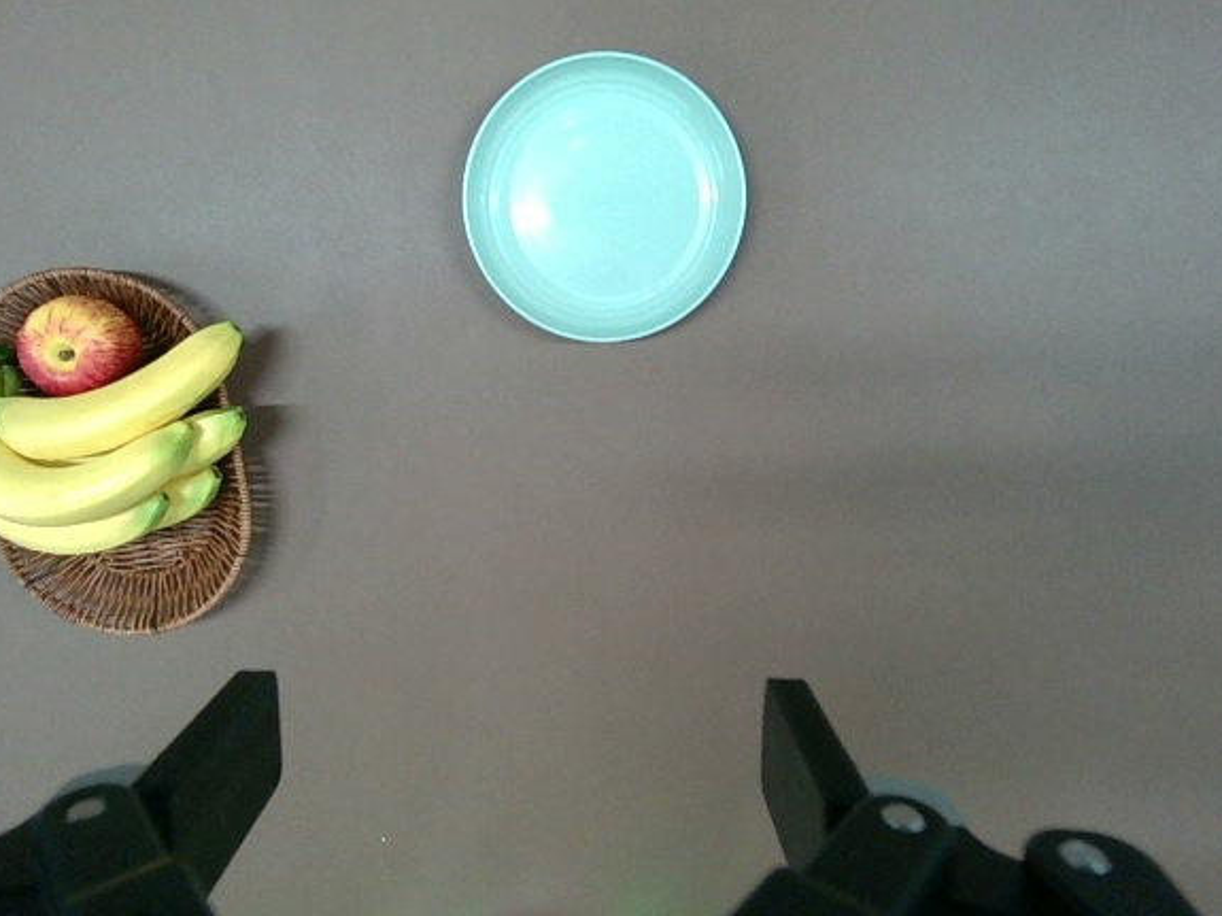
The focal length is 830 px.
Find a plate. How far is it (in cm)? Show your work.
Location: (602, 177)
Opposite edges: (604, 52), (604, 341)
Span in the image = 341 − 52 = 289 px
Actual span ≈ 19.9 cm
Depth = focal length × actual span / span in the image = 830 × 19.9 / 289 = 57.2 cm
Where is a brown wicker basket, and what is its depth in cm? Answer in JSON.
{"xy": [154, 585], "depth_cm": 64.8}
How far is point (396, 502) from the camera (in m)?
0.64
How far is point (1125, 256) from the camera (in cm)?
60.1
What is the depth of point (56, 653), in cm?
67.4
